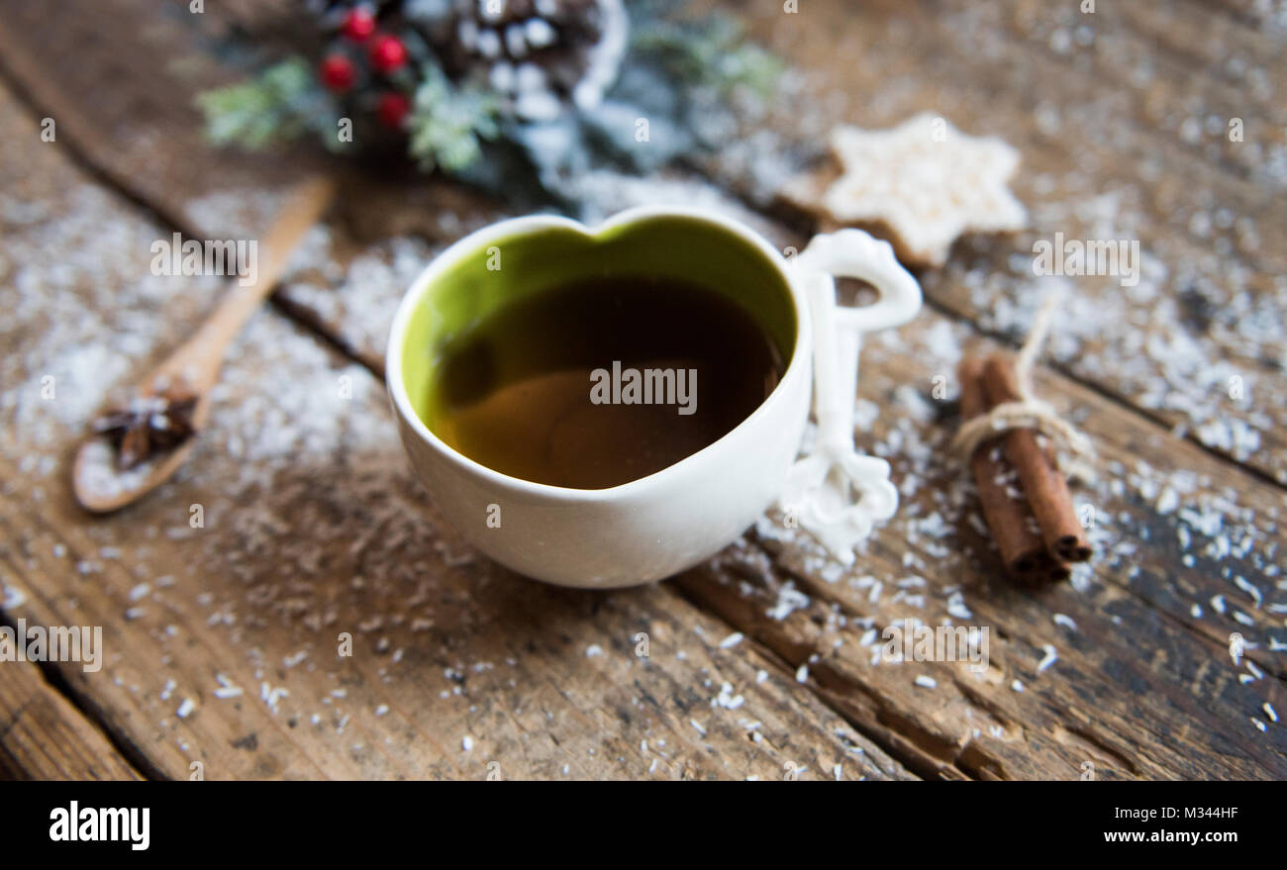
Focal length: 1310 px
How much does the star anise measure along its longest side? Reply in plain English.
It measures roughly 0.026 m.
I'm curious how long the star-shaped cookie at (919, 185) is. Reply in plain English.
Around 0.073 m, longest side.
What is the maximum extent of the white ceramic cup at (702, 478)? Reply in plain English.
Roughly 0.123 m.
In this image, which is closer: the cinnamon stick at (995, 488) or the white ceramic cup at (702, 478)? Reply in plain English.
The white ceramic cup is in front.
Distance of the star anise at (148, 427) relative to the white ceramic cup at (702, 478)? Reply in plain English.
0.172 m
From where this photo was taken, how far away is the star anise? Reply in plain English.
Close to 0.371 m.
